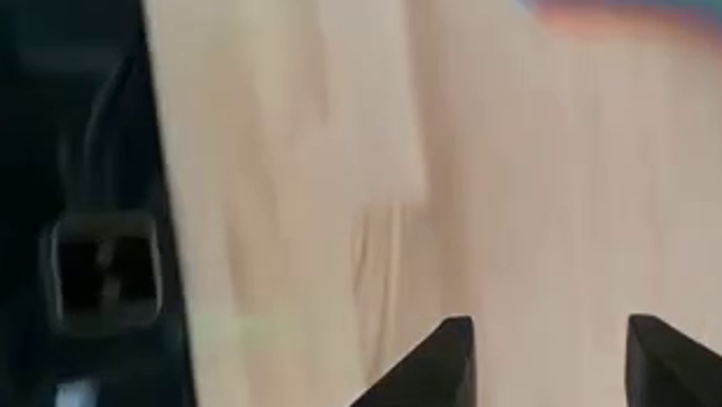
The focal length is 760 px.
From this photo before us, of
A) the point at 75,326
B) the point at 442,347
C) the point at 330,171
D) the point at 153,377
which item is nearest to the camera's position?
the point at 442,347

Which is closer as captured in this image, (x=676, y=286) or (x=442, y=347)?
(x=442, y=347)

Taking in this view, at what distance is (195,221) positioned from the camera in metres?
0.356

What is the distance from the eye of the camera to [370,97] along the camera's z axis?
0.234 meters

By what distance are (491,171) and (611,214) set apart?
39mm

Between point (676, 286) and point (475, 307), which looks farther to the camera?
point (475, 307)

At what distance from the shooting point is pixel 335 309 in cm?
26.5

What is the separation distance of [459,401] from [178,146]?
0.300 m

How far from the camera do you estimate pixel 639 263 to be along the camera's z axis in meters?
0.158

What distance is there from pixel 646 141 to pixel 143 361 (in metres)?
0.290

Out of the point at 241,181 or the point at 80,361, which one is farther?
the point at 80,361

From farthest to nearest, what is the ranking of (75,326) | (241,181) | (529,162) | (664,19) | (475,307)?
(75,326)
(241,181)
(475,307)
(529,162)
(664,19)

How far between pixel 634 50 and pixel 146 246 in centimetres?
26.8

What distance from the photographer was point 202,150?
34.0 centimetres

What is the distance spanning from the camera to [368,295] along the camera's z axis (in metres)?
0.247

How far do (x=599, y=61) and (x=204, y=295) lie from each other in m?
0.242

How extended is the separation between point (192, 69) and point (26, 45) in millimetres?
100

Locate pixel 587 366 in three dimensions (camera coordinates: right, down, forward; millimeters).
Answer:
(54, 38, 173)

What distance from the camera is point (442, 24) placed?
0.203 metres

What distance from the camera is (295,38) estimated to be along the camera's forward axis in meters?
0.267

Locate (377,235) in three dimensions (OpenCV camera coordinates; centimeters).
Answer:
(0.6, 1.0, 23.8)

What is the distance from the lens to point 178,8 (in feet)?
1.128

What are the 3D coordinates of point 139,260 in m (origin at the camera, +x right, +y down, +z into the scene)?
(-0.098, 0.026, 0.364)
